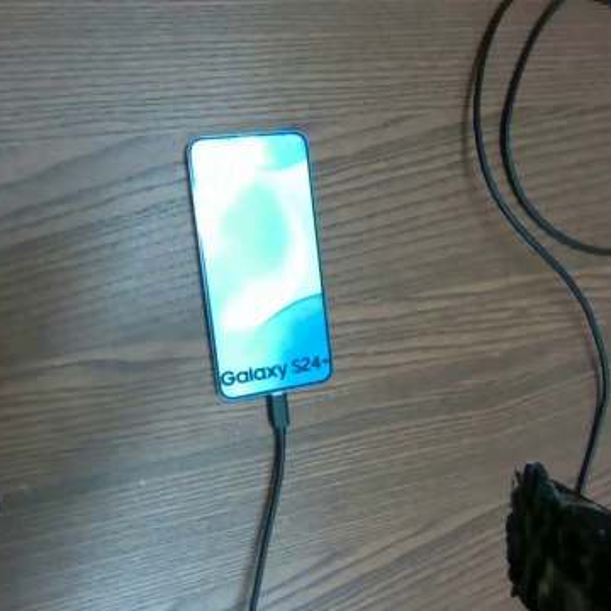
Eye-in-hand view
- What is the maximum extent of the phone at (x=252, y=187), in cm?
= 15.7
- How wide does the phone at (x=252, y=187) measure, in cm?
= 7.3
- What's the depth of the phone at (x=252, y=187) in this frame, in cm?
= 33.2
